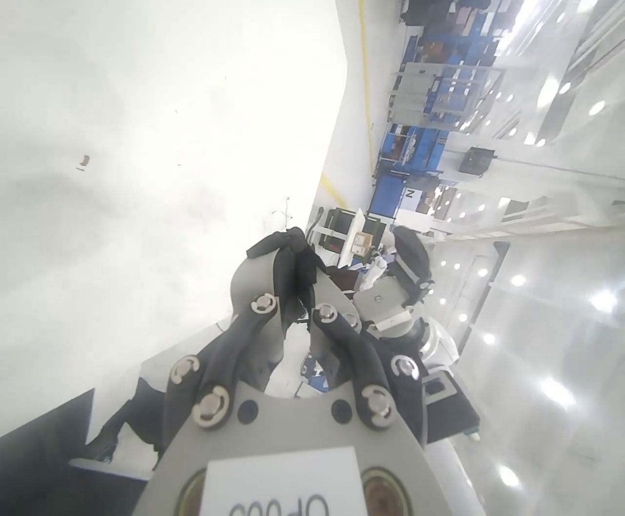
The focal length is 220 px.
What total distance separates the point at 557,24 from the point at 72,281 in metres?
7.241

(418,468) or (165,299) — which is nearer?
(418,468)

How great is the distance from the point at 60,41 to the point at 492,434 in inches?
241.19

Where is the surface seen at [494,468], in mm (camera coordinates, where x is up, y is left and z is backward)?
(-3566, -3258, -3656)

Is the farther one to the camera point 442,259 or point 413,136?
point 442,259

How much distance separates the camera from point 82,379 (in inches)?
8.05

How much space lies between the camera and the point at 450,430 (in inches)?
6.71

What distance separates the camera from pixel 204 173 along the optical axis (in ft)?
0.842

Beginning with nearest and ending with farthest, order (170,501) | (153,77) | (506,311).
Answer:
(170,501) < (153,77) < (506,311)

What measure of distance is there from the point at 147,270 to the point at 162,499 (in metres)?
0.230

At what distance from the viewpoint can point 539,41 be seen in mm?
4038

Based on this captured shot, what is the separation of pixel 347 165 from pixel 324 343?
3547 millimetres

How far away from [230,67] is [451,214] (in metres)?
7.355

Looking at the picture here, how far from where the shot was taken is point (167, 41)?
17.8cm

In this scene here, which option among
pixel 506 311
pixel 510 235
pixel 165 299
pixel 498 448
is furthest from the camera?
pixel 510 235

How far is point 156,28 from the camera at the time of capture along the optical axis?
6.68 inches

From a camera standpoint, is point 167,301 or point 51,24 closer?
point 51,24

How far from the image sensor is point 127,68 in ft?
0.530

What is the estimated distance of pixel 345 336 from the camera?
0.080m

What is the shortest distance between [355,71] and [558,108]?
16.005 ft

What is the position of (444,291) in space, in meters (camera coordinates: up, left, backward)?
(-0.998, -4.045, -6.139)

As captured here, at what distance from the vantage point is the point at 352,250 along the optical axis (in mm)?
2390

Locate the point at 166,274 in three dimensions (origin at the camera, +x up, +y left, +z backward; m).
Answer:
(-0.021, 0.157, -0.254)
